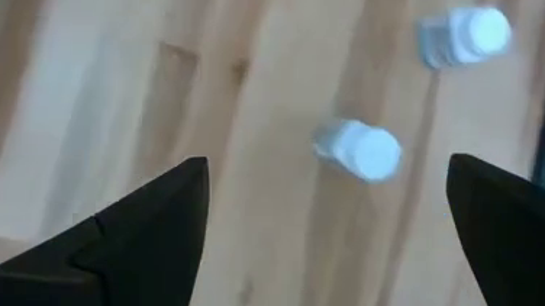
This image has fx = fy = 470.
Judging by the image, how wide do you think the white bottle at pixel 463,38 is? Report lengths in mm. about 47 mm
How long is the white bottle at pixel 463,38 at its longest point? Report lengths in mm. about 87 mm
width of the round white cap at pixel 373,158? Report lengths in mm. about 41 mm
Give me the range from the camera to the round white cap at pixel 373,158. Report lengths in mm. about 362 mm
